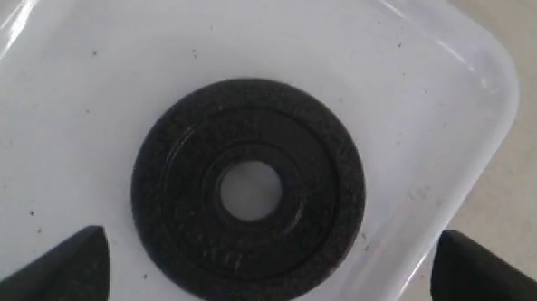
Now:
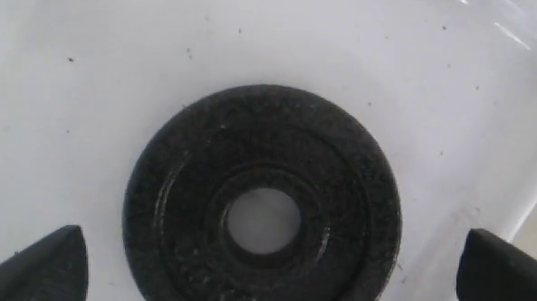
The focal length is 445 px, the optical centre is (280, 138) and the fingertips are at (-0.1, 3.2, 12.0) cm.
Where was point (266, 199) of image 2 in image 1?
[251, 175]
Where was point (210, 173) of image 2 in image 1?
[207, 147]
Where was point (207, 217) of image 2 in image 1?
[204, 182]
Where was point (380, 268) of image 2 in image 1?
[347, 230]
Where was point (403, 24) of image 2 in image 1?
[365, 38]
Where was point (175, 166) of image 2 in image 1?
[180, 139]
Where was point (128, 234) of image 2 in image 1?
[136, 193]
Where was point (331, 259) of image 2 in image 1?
[306, 223]
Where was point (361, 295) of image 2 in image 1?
[330, 252]
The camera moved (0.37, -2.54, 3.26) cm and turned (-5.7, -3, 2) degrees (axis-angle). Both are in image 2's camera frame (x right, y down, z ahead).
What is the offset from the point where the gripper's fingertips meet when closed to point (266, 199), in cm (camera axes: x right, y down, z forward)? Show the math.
Same point in image 1: (251, 175)
Lens distortion: small
Without the rotation = (251, 175) rotated by (5.7, 3, -2) degrees = (275, 131)
Parallax in y = 131 - 199 = -68 px
Pixels from centre = 131 - 138 = -7 px
Depth = (focal length × move down - pixels from centre × move ahead) / parallax = (445 × (-2.54) - (-7) × 3.26) / (-68) = (-1130.3 - (-22.82)) / (-68) = -1107.48 / (-68) = 16.3 cm
Right of the camera = (x - centre x) × depth / focal length = (266 - 280) × 16.3 / 445 = -0.5 cm
Down from the camera = (y - centre y) × depth / focal length = (199 - 138) × 16.3 / 445 = 2.2 cm
Offset = (right, down, depth) - fingertips = (-0.5, 2.2, 16.3) - (-0.1, 3.2, 12.0) = (-0.4, -1.0, 4.3) cm
Between the fingers? no
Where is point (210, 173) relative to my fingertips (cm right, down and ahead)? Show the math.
Same point in image 1: (207, 147)
Lens distortion: small
Without the rotation = (207, 147) rotated by (5.7, 3, -2) degrees = (230, 105)
Parallax in y = 105 - 173 = -68 px
Pixels from centre = 105 - 138 = -33 px
Depth = (focal length × move down - pixels from centre × move ahead) / parallax = (445 × (-2.54) - (-33) × 3.26) / (-68) = (-1130.3 - (-107.58)) / (-68) = -1022.72 / (-68) = 15.0 cm
Right of the camera = (x - centre x) × depth / focal length = (210 - 280) × 15.0 / 445 = -2.4 cm
Down from the camera = (y - centre y) × depth / focal length = (173 - 138) × 15.0 / 445 = 1.2 cm
Offset = (right, down, depth) - fingertips = (-2.4, 1.2, 15.0) - (-0.1, 3.2, 12.0) = (-2.3, -2.0, 3.0) cm
Between the fingers? no
